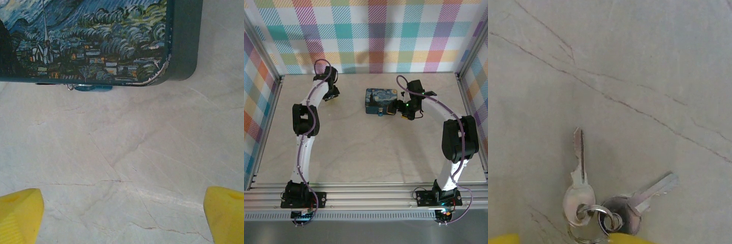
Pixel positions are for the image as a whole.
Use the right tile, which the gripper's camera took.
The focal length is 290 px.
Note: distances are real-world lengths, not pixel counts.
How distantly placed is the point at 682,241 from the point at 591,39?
0.242 ft

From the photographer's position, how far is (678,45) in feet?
0.325

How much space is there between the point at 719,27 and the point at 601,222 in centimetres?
7.4

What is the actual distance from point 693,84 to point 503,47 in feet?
0.202

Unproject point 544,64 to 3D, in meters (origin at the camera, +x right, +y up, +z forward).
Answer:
(-0.020, 0.018, 0.091)

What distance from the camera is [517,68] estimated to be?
0.089 metres

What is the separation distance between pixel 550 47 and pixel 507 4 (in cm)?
1.9

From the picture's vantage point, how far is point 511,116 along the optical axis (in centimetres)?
8.9

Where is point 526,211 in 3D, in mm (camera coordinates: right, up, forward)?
(-27, -29, 90)

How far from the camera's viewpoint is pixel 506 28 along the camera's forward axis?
0.288 feet

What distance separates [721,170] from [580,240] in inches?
2.06

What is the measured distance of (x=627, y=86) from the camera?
0.096 metres

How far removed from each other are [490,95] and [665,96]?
2.20 inches

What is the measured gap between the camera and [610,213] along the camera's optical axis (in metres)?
0.094

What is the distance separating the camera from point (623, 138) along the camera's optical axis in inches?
3.79

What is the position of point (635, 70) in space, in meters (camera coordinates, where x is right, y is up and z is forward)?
(0.008, 0.016, 0.096)

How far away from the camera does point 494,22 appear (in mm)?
87

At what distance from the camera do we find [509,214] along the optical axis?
0.089m
